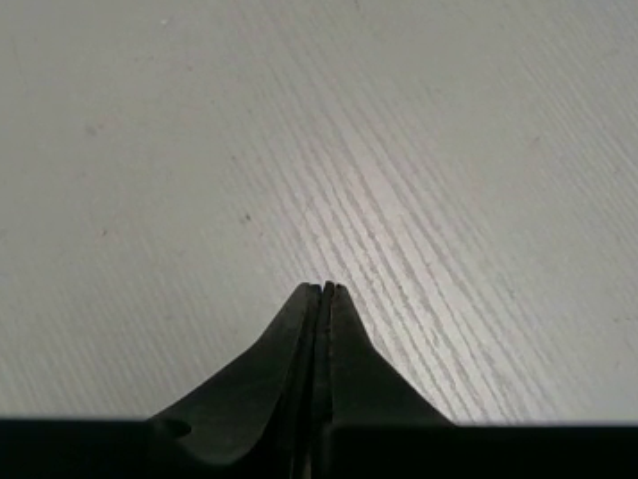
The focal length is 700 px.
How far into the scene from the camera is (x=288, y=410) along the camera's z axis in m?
0.085

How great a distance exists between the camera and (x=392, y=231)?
0.863 ft

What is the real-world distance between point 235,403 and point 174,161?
19.7 centimetres

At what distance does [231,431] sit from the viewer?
0.075 m

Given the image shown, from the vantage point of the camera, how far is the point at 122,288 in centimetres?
25.9

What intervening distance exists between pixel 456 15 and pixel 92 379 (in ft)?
0.657

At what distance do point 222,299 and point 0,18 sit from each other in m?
0.149

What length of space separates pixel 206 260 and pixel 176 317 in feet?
0.077

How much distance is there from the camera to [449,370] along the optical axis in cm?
25.0

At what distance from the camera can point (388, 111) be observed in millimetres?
275

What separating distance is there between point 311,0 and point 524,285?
0.143 meters

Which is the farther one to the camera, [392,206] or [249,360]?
[392,206]

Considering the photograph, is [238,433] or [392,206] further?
[392,206]

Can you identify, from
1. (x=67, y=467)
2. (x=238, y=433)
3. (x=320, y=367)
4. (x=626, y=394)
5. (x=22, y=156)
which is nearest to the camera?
(x=67, y=467)

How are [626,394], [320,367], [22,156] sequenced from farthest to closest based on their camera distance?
1. [22,156]
2. [626,394]
3. [320,367]

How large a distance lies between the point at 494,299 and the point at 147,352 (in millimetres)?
127

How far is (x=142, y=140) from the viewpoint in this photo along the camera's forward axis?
10.75 inches

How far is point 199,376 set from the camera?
25.1 centimetres

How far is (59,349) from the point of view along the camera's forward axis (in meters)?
0.254

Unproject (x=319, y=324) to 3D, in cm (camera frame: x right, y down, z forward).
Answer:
(0.0, 1.5, 12.2)

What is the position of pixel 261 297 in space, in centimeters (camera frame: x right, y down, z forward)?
(-2.1, 2.1, 25.8)

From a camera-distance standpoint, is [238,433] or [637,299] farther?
[637,299]

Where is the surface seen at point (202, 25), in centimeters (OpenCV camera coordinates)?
(-4.7, -8.7, 28.5)
